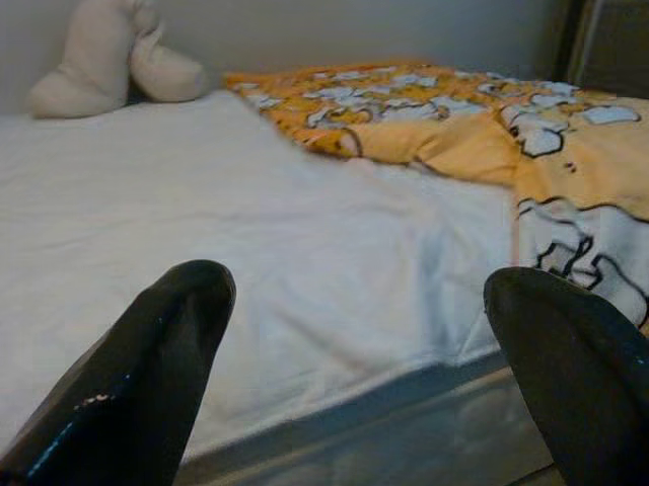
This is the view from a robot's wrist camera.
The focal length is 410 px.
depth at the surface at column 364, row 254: 45.0 centimetres
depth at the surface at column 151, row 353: 6.4 centimetres
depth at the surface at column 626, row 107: 86.3 centimetres
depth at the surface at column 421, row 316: 37.9 centimetres
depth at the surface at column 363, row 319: 37.8 centimetres
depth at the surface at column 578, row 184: 51.2 centimetres
